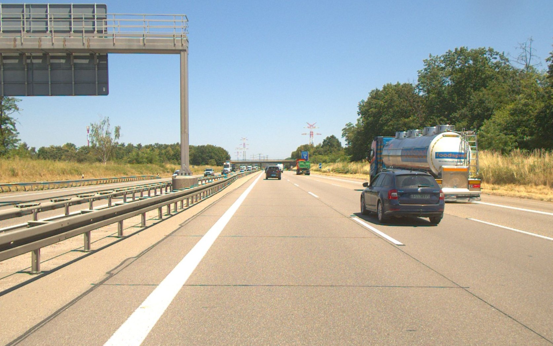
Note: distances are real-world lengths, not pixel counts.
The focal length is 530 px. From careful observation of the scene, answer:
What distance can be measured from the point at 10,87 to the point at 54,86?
2.22m

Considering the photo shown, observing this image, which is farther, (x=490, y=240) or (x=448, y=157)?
(x=448, y=157)

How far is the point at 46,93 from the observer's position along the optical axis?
27.8m

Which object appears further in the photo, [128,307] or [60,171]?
[60,171]

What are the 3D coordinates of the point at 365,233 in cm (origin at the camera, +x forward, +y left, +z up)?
(1274, -213, -137)

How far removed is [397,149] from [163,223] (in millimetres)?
20428

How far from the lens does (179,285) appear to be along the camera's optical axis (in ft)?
22.8

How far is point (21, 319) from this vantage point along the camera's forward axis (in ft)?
17.4

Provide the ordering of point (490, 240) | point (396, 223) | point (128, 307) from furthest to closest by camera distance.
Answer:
point (396, 223), point (490, 240), point (128, 307)

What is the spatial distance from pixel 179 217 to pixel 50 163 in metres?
56.4

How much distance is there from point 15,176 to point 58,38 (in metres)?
30.2

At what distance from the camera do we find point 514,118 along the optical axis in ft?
201

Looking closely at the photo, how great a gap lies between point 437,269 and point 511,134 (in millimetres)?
52553

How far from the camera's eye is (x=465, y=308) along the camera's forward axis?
5895mm

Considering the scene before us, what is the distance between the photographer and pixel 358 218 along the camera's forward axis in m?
16.4

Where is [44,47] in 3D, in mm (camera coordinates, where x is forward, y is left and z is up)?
(26586, 11567, 5982)

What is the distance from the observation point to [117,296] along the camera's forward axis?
6376 millimetres

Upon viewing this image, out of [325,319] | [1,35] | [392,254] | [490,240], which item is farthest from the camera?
[1,35]

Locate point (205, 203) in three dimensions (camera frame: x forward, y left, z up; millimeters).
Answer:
(22842, 3044, -1228)

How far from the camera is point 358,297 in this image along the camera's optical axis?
6.29m

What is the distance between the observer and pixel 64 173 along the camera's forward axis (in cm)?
6617

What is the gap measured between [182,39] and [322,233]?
1716 centimetres

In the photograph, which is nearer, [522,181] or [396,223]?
[396,223]
